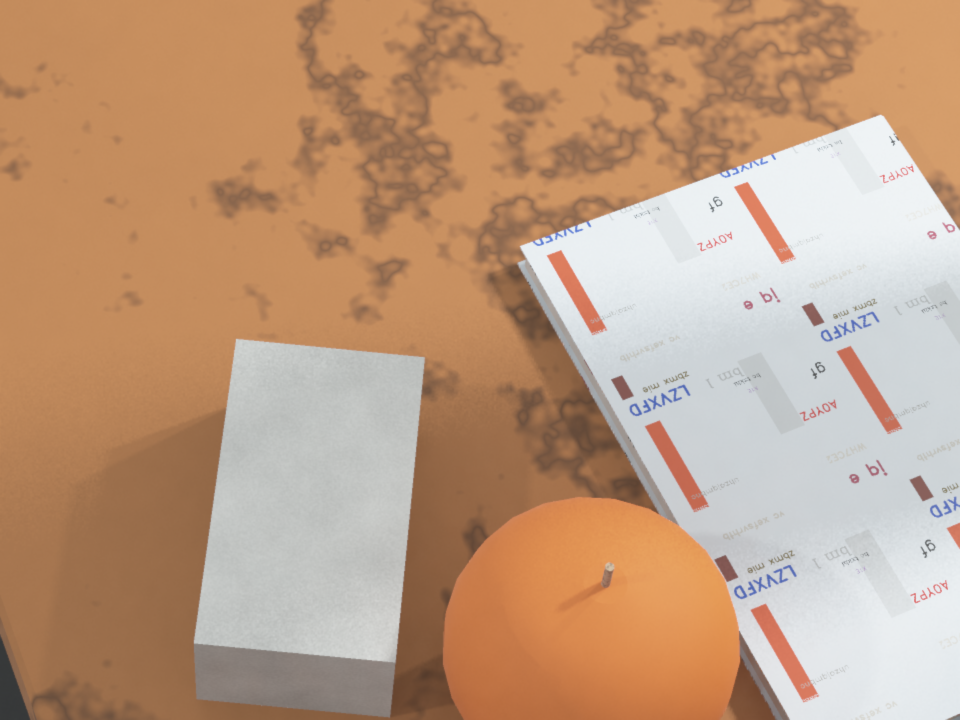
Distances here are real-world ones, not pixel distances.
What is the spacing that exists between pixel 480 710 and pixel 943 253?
0.787 ft

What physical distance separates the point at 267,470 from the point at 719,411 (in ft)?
0.482

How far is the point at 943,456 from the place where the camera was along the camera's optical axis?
0.837 m

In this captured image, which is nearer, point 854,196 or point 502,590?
point 502,590

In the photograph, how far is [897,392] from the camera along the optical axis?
2.782 ft

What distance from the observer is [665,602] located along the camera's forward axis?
0.732 meters

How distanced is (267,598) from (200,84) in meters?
0.214

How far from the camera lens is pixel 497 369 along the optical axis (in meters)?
0.855

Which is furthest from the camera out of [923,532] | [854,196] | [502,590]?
[854,196]

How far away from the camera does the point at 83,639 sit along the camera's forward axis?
79.7 centimetres

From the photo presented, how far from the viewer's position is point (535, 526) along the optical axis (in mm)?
749

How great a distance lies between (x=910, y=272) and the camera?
87.2 centimetres

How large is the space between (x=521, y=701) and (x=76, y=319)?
213 millimetres

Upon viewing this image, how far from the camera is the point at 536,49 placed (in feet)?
3.023

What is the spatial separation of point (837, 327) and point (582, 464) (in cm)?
9.4

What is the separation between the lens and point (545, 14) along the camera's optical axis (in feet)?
3.050

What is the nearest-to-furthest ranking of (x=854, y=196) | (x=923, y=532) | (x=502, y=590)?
(x=502, y=590), (x=923, y=532), (x=854, y=196)

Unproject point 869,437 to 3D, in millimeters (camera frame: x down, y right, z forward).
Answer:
(24, 121, 839)

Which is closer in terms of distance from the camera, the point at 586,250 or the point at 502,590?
the point at 502,590

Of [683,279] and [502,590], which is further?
[683,279]

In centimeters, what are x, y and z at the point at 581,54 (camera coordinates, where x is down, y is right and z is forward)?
(-10.4, 3.5, 92.2)

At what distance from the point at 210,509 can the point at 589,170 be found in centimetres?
17.7

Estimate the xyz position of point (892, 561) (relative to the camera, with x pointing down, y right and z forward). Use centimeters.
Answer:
(6.1, 12.4, 81.7)
